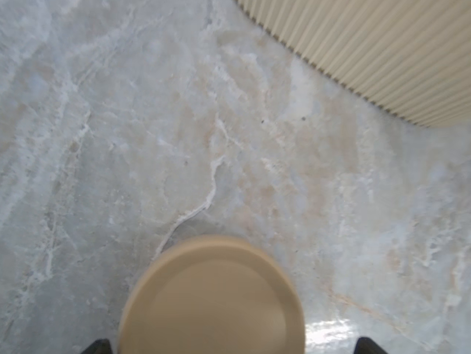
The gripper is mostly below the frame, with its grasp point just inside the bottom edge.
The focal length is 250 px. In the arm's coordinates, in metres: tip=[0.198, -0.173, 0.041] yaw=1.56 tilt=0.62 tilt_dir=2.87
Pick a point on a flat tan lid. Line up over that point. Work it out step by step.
Flat tan lid: at (214, 320)
Going straight down, the gripper lands at: (233, 349)
Error right in the image ≈ -0.007 m
Error up in the image ≈ 0.011 m
Image right, in the arm's axes = (cos(yaw), sin(yaw)) = (cos(1.56), sin(1.56)) = (0.011, 1.000)
Image up, in the arm's axes = (-sin(yaw), cos(yaw)) = (-1.000, 0.011)
Move = error right · image right + error up · image up = -0.007 · (0.011, 1.000) + 0.011 · (-1.000, 0.011) = (-0.011, -0.007) m
Target = tip + move = (0.198, -0.173) + (-0.011, -0.007) = (0.187, -0.180) m
Length of the move = √((-0.011)² + (-0.007)²) = 0.013 m
Lined up already (within 0.02 m)? 0.013 < 0.02, so yes
